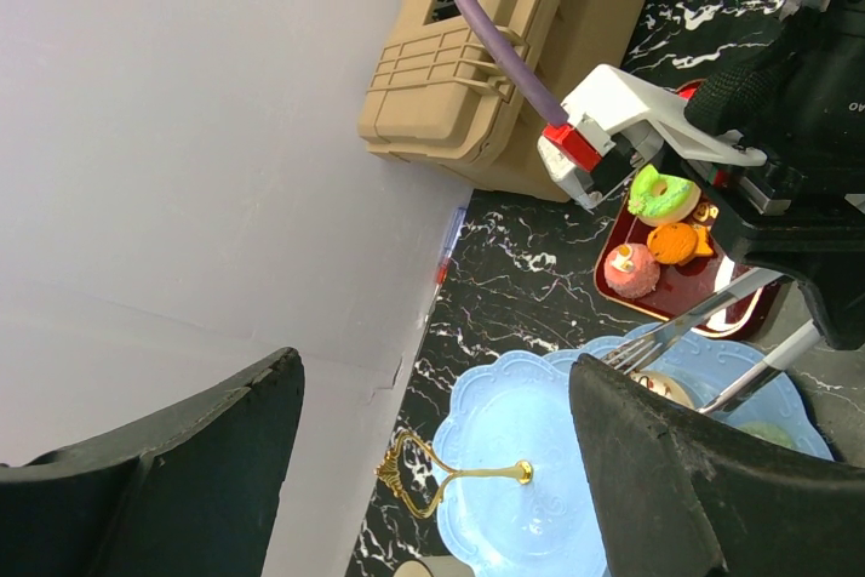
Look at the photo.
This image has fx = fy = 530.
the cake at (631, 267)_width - 4.9 centimetres
